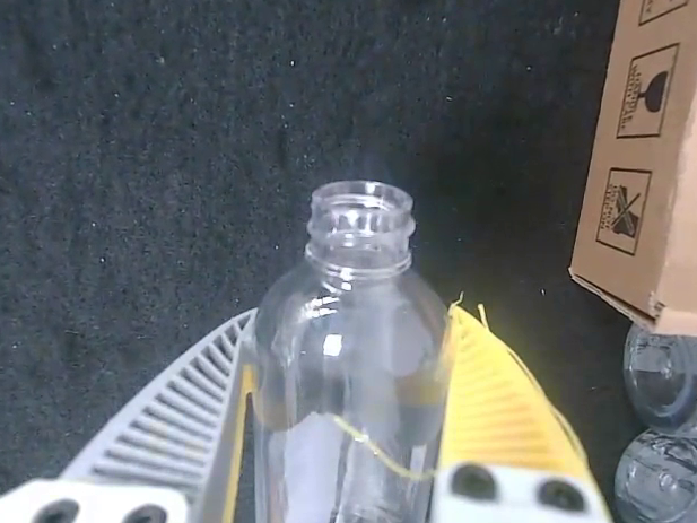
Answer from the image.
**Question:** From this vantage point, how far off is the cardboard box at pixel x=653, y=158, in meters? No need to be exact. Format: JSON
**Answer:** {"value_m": 0.13}

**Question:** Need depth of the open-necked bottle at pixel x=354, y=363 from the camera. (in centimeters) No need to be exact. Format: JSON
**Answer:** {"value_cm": 10}

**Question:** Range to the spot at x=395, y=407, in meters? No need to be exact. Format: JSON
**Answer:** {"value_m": 0.10}

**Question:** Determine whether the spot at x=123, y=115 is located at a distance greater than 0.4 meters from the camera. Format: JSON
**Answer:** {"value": false}

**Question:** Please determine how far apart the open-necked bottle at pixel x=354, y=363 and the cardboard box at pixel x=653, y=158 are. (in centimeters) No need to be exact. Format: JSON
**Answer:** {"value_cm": 9}

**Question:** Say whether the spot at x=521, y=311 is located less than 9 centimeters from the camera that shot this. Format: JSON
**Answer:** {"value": false}

